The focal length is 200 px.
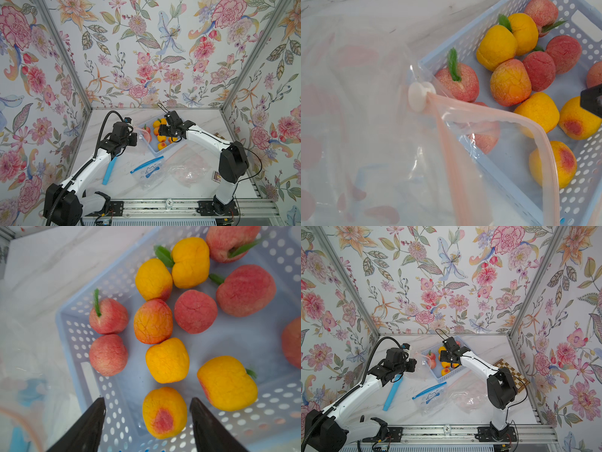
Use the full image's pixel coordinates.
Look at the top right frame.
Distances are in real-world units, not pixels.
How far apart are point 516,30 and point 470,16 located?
109 millimetres

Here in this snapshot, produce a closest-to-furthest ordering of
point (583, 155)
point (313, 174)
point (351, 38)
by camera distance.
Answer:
point (313, 174) → point (583, 155) → point (351, 38)

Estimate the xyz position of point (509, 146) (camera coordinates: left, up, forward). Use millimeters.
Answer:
(-89, -48, 303)

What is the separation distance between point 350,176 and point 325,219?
1.87 inches

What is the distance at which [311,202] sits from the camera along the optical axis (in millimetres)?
251

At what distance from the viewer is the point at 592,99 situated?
0.164 m

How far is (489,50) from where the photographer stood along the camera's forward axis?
303 millimetres

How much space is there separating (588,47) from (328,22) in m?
0.445

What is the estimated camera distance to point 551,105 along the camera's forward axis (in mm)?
277

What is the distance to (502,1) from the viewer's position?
0.301 meters

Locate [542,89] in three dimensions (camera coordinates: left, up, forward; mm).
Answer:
(-150, 35, 321)

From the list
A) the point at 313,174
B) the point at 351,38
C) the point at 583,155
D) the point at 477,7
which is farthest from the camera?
the point at 477,7

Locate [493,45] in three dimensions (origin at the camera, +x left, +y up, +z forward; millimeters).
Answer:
(-64, 92, 298)

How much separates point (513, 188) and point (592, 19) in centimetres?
31.8

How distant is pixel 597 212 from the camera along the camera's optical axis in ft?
0.946

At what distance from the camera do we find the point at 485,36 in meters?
0.306

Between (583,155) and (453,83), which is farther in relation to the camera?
(583,155)

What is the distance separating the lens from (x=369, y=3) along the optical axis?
1.200ft

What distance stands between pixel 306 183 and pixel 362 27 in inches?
8.85

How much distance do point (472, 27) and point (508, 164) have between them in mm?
189

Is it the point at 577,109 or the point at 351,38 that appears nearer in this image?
the point at 577,109

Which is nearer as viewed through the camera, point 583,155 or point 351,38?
point 583,155

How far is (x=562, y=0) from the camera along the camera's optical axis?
1.155 ft
